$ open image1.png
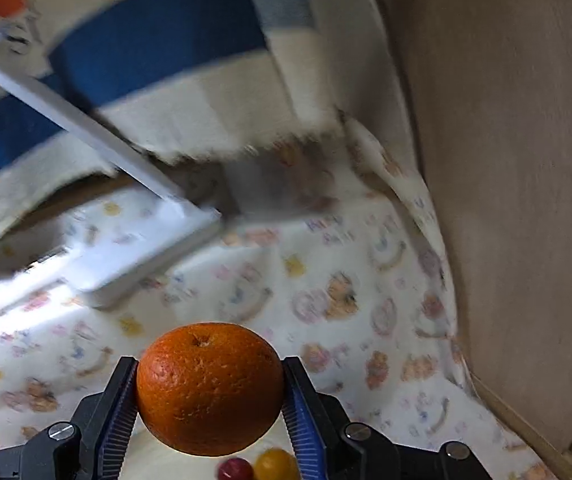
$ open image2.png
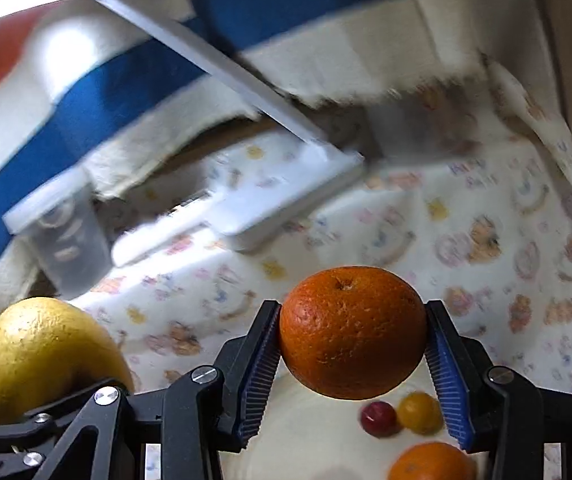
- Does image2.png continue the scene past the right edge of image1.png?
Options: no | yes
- no
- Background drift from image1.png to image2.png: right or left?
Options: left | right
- right
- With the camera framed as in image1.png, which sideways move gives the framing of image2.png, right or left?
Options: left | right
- left
